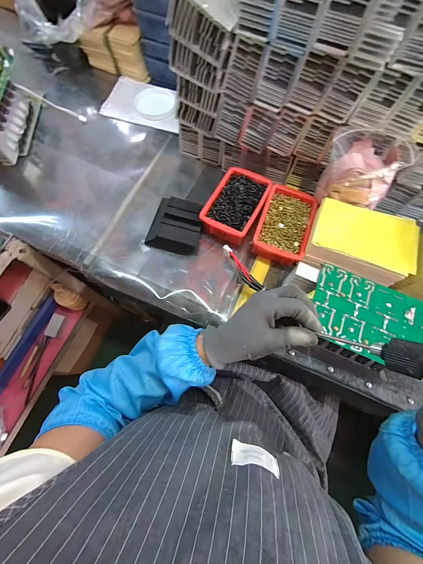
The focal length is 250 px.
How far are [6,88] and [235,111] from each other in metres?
0.476

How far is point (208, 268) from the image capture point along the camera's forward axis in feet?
1.655

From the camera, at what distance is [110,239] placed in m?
0.520

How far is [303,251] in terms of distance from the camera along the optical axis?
1.531 ft

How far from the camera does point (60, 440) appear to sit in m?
0.284

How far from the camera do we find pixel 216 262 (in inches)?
20.07

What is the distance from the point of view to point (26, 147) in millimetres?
575

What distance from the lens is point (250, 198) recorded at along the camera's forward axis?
1.658 ft

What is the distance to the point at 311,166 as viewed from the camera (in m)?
0.508

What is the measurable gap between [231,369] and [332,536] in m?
0.323

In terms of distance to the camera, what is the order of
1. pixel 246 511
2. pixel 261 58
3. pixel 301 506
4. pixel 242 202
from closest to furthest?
pixel 246 511 < pixel 301 506 < pixel 261 58 < pixel 242 202

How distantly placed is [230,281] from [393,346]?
0.295 m

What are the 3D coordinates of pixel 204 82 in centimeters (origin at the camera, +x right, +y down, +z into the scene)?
(-1.1, -31.6, 39.7)

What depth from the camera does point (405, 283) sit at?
1.535 feet

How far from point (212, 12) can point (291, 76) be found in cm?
13.1

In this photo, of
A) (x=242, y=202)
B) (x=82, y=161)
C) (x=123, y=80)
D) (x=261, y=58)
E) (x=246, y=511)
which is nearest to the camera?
(x=246, y=511)

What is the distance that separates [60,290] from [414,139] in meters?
0.902

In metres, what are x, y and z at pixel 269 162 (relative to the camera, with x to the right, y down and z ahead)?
(0.123, -0.254, 0.537)

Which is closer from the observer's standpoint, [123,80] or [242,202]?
[242,202]

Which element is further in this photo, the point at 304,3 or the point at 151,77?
the point at 151,77

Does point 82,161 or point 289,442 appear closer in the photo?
point 289,442

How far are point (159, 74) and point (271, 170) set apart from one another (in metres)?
0.409

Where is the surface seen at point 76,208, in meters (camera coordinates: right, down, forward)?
(-0.283, -0.154, 0.529)
